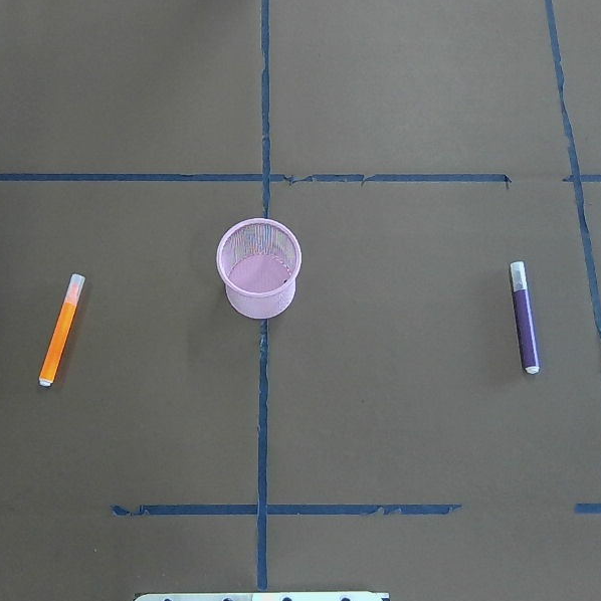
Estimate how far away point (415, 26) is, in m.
0.98
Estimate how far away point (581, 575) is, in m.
0.73
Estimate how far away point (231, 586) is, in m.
0.73
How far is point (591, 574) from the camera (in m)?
0.73
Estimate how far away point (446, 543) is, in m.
0.75
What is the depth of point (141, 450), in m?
0.78
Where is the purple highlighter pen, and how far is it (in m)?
(526, 328), 0.824 m
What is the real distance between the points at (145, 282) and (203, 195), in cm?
13.4
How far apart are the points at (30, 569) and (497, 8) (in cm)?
92.3
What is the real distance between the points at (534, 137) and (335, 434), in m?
0.47
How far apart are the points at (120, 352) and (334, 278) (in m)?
0.27
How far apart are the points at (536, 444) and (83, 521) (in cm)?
50.2
